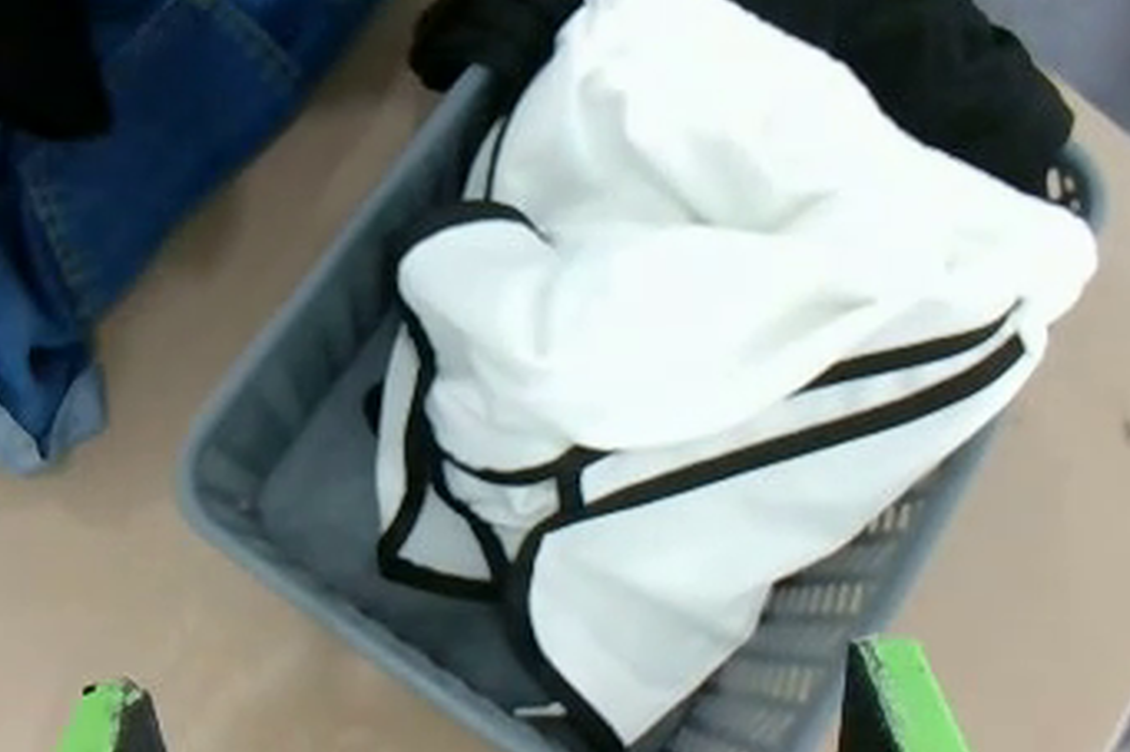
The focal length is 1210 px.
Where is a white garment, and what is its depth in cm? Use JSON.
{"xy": [710, 313], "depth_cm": 37.9}
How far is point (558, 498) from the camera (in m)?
0.427
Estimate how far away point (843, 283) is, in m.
0.385
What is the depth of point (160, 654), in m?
0.467
